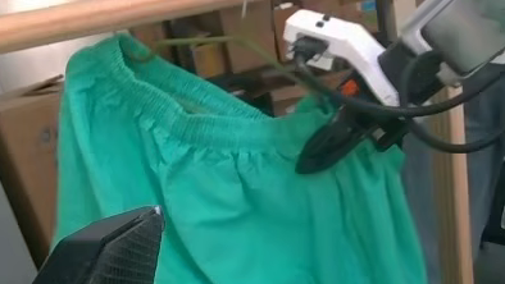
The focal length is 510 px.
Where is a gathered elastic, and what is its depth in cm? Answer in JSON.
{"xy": [159, 94], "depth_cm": 39.9}
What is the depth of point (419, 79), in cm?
35.7
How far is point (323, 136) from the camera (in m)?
0.371
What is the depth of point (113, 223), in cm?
9.0
